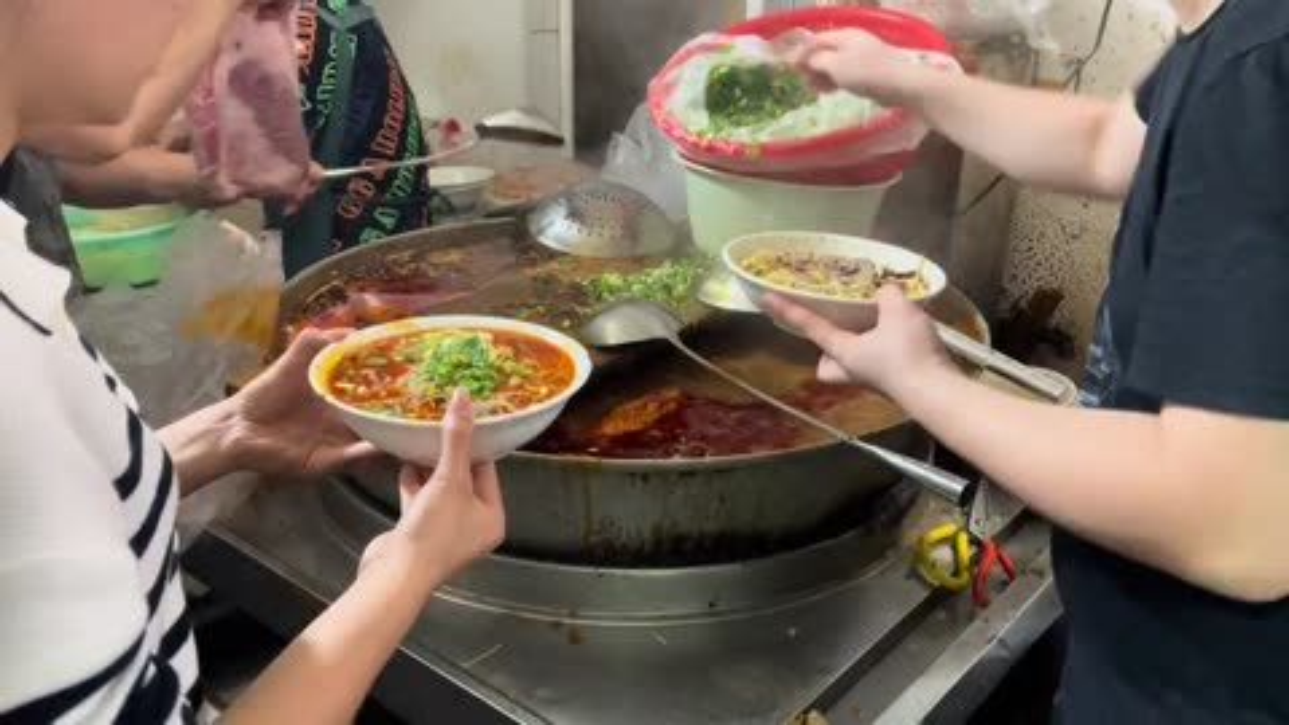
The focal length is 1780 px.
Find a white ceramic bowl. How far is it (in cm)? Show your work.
Pixel: (433, 430)
Edge pixels: (320, 396), (589, 377)
Size in pixels = sqrt((589 - 320)^2 + (396 - 377)^2) = 270 px
Real size: about 20.4 cm
Depth = focal length * real size / size in pixels = 1780 * 20.4 / 270 = 134.5 cm
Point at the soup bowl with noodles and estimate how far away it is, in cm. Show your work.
Pixel: (441, 363)
Edge pixels: (312, 385), (589, 377)
Size in pixels = sqrt((589 - 312)^2 + (385 - 377)^2) = 277 px
Real size: about 22.6 cm
Depth = focal length * real size / size in pixels = 1780 * 22.6 / 277 = 145.2 cm
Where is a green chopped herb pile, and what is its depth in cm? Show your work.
Pixel: (648, 285)
Edge pixels: (589, 291), (696, 277)
Size in pixels = sqrt((696 - 589)^2 + (291 - 277)^2) = 108 px
Real size: about 11.8 cm
Depth = focal length * real size / size in pixels = 1780 * 11.8 / 108 = 194.5 cm
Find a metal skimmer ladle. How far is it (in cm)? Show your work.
Pixel: (670, 326)
Edge pixels: (600, 312), (970, 495)
Size in pixels = sqrt((970 - 600)^2 + (495 - 312)^2) = 413 px
Real size: about 40.9 cm
Depth = focal length * real size / size in pixels = 1780 * 40.9 / 413 = 176.3 cm
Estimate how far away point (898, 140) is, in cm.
189.0
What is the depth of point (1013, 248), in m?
2.441
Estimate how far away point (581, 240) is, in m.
2.082
